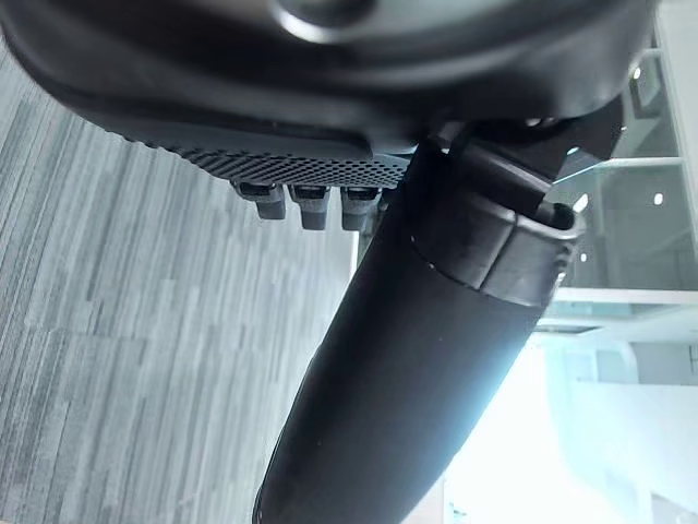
Estimate how far from the lens point (345, 377) is. (Unit: m) Leave out the unit. -> 0.065
Estimate how far from the lens point (68, 433) is. (Unit: m) Leave out the unit. -> 0.706
Estimate how far from the lens point (24, 107) is. (Unit: m) Leave out the unit. -> 0.611
Estimate how far from the lens point (139, 183) is. (Unit: m) Leave out the unit. -> 0.860
